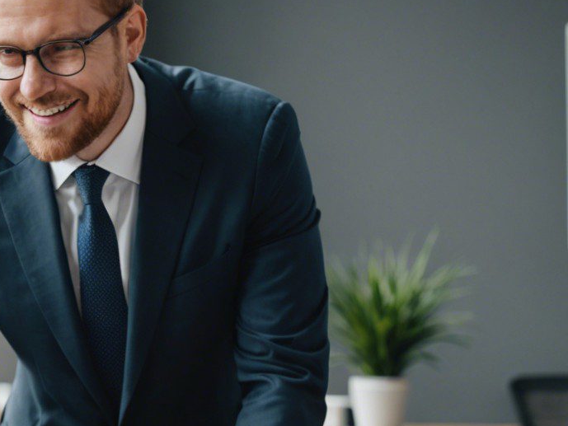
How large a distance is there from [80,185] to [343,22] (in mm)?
4688

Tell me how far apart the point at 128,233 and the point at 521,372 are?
14.8 ft

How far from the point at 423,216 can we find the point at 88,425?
4627mm

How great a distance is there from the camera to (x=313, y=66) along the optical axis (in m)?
6.45

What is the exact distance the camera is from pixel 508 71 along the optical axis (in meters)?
6.24

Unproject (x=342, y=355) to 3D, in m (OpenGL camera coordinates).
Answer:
(0.23, -0.57, -5.73)

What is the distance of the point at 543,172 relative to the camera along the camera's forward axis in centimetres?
620

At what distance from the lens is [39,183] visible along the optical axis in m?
1.82

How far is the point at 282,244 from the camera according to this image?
1858mm

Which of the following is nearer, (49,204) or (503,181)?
(49,204)

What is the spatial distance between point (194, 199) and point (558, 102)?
4.55m

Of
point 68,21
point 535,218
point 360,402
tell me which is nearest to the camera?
point 68,21

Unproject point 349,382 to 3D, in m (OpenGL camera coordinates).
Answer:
(0.23, -0.60, -5.04)

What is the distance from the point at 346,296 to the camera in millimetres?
4578

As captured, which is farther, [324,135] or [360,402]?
[324,135]

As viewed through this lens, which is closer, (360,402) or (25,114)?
(25,114)

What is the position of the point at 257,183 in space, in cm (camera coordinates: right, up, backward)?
(-3, 4, -186)

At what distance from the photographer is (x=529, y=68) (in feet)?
20.4

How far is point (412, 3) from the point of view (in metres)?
6.36

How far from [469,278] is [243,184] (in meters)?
4.49

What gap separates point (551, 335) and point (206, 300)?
4.51 metres

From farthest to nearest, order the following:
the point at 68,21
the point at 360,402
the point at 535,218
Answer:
the point at 535,218 > the point at 360,402 > the point at 68,21

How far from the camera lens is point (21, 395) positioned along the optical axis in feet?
6.22
